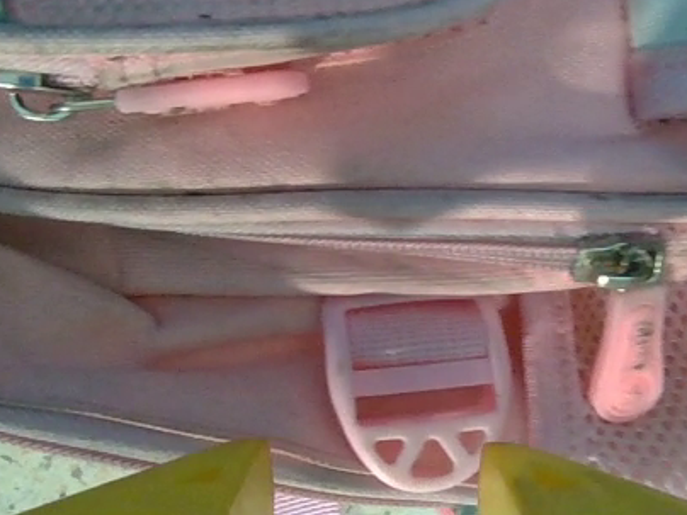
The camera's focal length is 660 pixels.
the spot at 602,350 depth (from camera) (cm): 12.0
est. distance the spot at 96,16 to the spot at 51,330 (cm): 5.5
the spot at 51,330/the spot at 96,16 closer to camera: spot at 96,16
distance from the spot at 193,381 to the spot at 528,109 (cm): 7.4
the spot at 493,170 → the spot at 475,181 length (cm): 0.3
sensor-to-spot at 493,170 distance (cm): 10.5
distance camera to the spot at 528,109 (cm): 10.4
